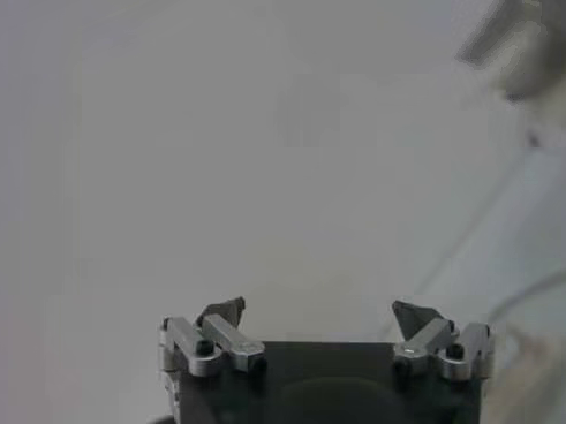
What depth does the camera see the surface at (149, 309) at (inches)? 27.6 inches
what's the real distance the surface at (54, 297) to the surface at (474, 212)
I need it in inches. 30.5 inches
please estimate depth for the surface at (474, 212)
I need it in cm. 66.3 centimetres
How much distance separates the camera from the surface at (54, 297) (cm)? 70.6 centimetres
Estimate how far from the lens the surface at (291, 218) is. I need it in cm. 69.1 centimetres
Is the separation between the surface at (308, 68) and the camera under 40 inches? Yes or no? Yes
